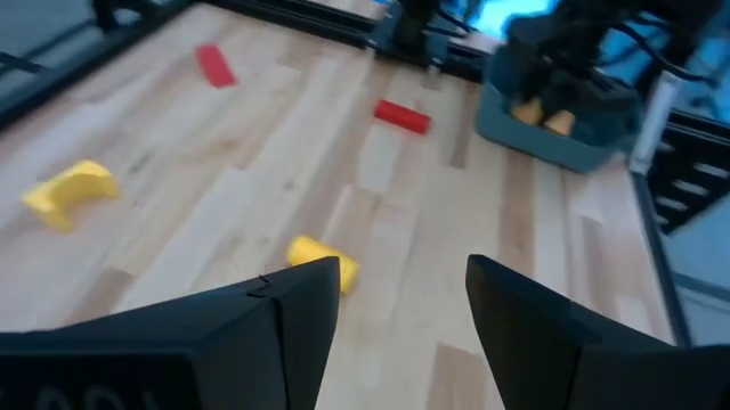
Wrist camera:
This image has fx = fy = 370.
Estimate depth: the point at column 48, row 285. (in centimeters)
30.3
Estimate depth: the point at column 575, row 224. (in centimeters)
44.7
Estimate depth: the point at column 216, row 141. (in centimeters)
43.5
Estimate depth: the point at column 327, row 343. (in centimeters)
9.1
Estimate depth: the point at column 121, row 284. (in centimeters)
31.4
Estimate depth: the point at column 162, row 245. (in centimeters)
34.2
